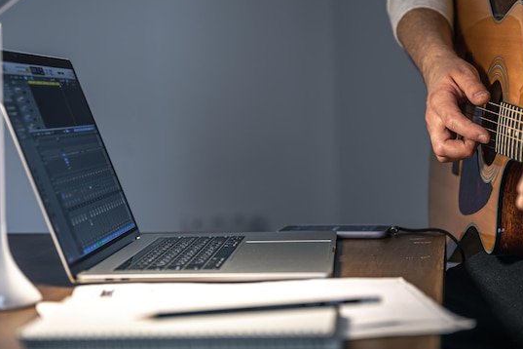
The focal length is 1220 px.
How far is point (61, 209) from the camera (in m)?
1.25
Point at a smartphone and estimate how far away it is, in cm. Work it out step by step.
Position in the image: (347, 230)
Edges: (279, 229), (390, 233)
Apparent size = sqrt((390 - 279)**2 + (233 - 229)**2) = 111 px
True size ~ 13.3 cm
Distance from the camera = focal length * true size / apparent size = 1220 * 13.3 / 111 = 146.2 cm
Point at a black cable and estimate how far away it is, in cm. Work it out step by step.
Position in the image: (429, 229)
Edges: (391, 226), (462, 247)
Apparent size = sqrt((462 - 391)**2 + (247 - 226)**2) = 74 px
True size ~ 9.0 cm
Distance from the camera = focal length * true size / apparent size = 1220 * 9.0 / 74 = 148.4 cm
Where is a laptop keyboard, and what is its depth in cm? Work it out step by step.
Position in the image: (185, 253)
Edges: (118, 266), (240, 244)
Apparent size = sqrt((240 - 118)**2 + (266 - 244)**2) = 124 px
True size ~ 13.5 cm
Distance from the camera = focal length * true size / apparent size = 1220 * 13.5 / 124 = 132.8 cm
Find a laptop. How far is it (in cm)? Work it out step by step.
Position in the image: (104, 200)
Edges: (2, 103), (329, 276)
Apparent size = sqrt((329 - 2)**2 + (276 - 103)**2) = 370 px
True size ~ 39.5 cm
Distance from the camera = focal length * true size / apparent size = 1220 * 39.5 / 370 = 130.2 cm
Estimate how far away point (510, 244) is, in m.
1.55
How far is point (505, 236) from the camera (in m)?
1.55
